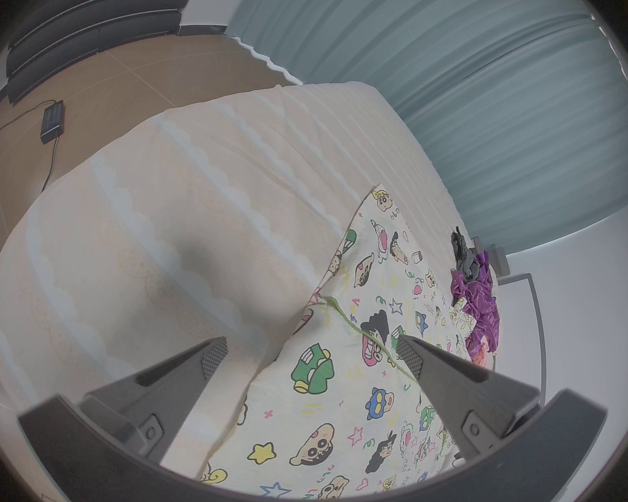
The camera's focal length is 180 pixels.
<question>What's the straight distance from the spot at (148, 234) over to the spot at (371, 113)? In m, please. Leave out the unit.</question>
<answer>0.689</answer>
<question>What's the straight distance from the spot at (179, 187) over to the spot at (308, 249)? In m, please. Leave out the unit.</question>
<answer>0.133</answer>
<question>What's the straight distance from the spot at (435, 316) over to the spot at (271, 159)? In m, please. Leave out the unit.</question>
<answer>0.400</answer>
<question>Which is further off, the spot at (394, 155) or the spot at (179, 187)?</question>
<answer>spot at (394, 155)</answer>
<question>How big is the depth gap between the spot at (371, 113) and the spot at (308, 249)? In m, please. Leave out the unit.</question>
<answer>0.327</answer>
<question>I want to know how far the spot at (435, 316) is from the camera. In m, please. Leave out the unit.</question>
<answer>0.320</answer>
